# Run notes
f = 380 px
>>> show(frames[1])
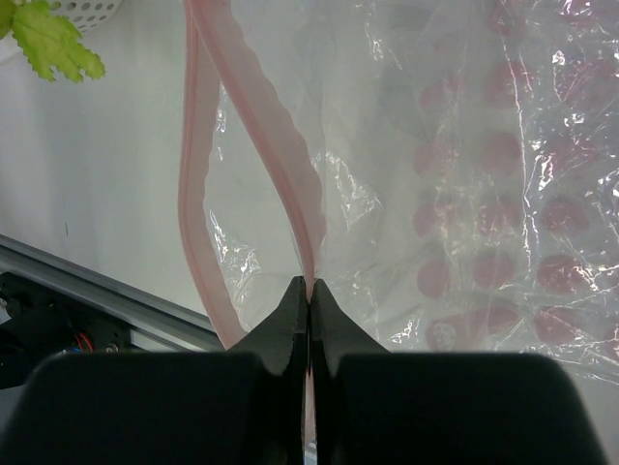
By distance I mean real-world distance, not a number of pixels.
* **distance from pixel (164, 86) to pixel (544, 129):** 26.9 cm
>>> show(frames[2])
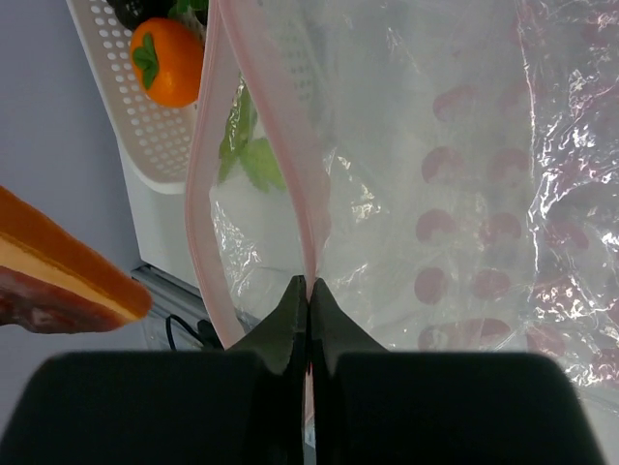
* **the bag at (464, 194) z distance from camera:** 28.6 cm
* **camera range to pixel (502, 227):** 27.5 cm
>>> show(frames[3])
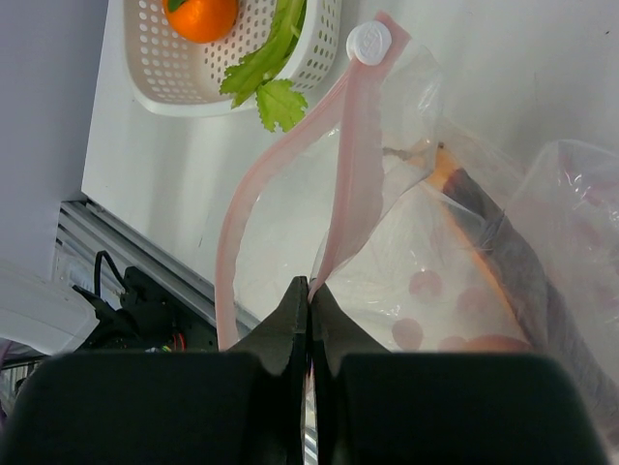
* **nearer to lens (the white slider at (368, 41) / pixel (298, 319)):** pixel (298, 319)
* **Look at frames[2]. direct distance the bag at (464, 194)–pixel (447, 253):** 5.1 cm
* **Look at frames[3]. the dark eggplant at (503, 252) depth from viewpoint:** 30.4 cm
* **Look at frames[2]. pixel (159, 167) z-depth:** 40.6 cm
